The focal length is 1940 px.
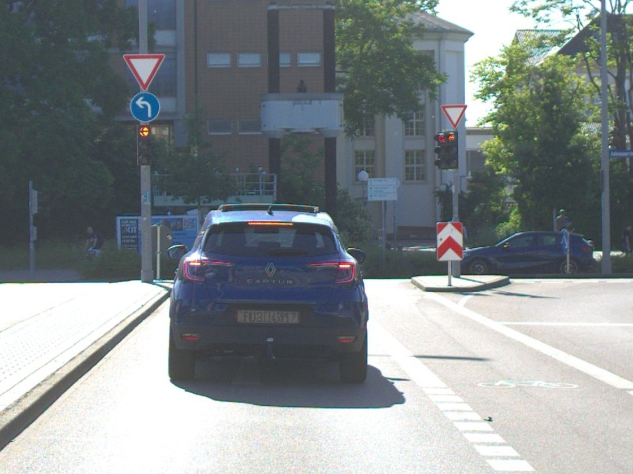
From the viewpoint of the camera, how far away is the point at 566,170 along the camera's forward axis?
63.7m

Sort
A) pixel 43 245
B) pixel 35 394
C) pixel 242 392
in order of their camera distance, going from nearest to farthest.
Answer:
1. pixel 35 394
2. pixel 242 392
3. pixel 43 245

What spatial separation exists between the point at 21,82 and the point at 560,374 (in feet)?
201

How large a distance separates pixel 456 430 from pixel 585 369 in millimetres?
6031

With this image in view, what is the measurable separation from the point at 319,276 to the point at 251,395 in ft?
3.95

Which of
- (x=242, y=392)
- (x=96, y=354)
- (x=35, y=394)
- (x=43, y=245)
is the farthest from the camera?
(x=43, y=245)

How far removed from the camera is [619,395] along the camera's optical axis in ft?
55.4

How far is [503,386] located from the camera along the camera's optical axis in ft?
57.8

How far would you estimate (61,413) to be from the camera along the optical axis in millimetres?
14481

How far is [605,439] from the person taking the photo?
536 inches

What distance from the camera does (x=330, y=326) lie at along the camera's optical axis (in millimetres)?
16545

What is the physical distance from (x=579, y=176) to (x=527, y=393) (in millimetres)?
47255

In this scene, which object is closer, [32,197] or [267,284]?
[267,284]

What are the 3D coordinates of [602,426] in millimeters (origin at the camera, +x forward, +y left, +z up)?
(14413, -2115, -1400)

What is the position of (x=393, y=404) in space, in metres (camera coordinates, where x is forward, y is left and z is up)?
(15.78, -0.63, -1.35)

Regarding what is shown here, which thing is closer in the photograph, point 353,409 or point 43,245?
point 353,409

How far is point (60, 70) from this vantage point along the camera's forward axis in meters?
78.9

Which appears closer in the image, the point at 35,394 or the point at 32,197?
the point at 35,394

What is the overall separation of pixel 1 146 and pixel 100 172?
14.9ft

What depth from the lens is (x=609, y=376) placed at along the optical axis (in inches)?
745

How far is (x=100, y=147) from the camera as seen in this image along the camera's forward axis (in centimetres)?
7779

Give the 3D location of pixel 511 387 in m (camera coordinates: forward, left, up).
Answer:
(17.55, -1.76, -1.36)

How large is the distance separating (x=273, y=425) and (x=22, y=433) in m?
2.27
